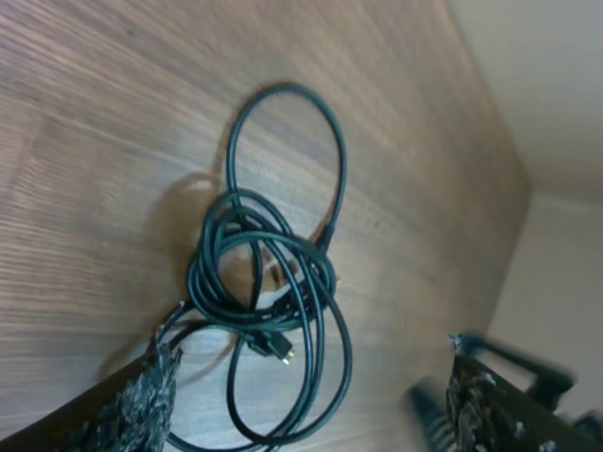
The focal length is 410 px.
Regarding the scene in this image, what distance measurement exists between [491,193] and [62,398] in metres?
0.670

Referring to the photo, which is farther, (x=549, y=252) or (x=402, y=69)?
(x=549, y=252)

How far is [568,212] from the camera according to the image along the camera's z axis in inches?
34.60

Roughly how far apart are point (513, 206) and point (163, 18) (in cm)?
77.8

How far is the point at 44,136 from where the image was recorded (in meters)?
0.193

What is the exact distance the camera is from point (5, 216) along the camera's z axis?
18.9 cm

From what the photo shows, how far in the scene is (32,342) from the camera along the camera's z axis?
0.688 ft

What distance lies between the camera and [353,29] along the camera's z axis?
333 mm

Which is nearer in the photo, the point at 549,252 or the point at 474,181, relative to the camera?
the point at 474,181

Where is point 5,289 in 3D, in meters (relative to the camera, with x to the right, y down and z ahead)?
(-0.139, 0.030, 0.196)

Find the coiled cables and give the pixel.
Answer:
[216,232]

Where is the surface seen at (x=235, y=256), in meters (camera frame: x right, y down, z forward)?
(-0.047, 0.022, 0.296)

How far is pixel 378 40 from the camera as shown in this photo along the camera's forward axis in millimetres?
361

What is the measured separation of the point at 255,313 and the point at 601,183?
2.512 ft

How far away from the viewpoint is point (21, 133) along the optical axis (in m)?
0.187

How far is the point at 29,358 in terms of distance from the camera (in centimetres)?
21.0

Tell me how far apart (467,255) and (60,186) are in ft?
2.023

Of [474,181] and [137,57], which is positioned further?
[474,181]
